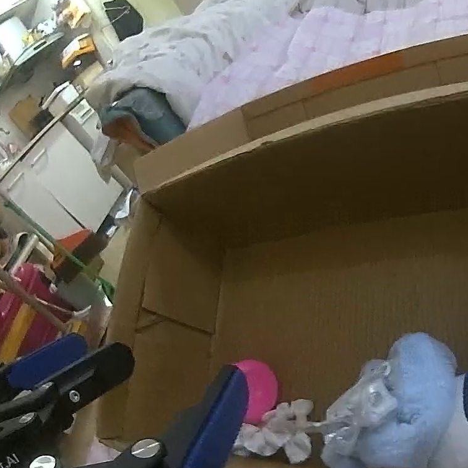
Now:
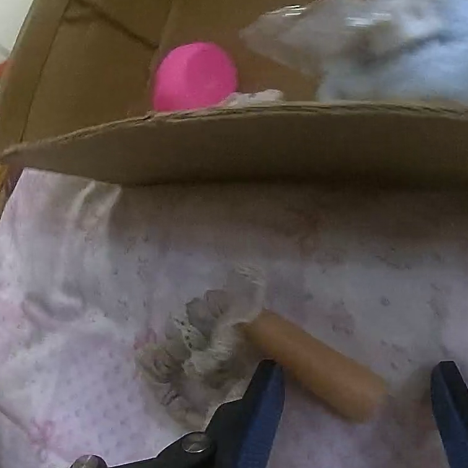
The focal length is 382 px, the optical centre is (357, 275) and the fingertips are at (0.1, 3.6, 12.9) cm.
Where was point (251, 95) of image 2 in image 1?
[288, 404]
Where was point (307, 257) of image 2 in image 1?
out of view
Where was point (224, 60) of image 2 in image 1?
[268, 374]
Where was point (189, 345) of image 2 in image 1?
out of view
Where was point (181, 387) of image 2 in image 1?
out of view
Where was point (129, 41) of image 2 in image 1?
[189, 332]
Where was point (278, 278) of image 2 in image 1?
out of view
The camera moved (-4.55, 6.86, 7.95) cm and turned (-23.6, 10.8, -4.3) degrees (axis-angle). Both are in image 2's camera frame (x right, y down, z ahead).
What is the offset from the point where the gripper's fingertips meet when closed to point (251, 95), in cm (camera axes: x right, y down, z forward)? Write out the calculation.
Match in image 1: (288, 404)
Lens distortion: too large to triangulate
Estimated depth ~ 16.6 cm
Right of the camera ~ -5.2 cm
Down from the camera ~ -8.8 cm
From the fingertips = (right, down, depth) - fingertips = (-5.2, -8.8, 16.6) - (0.1, 3.6, 12.9) = (-5.3, -12.4, 3.7) cm
Between the fingers? no
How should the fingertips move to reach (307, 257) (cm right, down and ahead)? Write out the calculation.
Match in image 1: out of view, so can't triangulate
Estimated depth ~ 14.9 cm
Right of the camera = (x - centre x) * depth / focal length = (307 - 357) * 14.9 / 382 = -2.0 cm
Down from the camera = (y - centre y) * depth / focal length = (257 - 275) * 14.9 / 382 = -0.7 cm
From the fingertips = (right, down, depth) - fingertips = (-2.0, -0.7, 14.9) - (0.1, 3.6, 12.9) = (-2.1, -4.3, 2.0) cm
Between the fingers? no
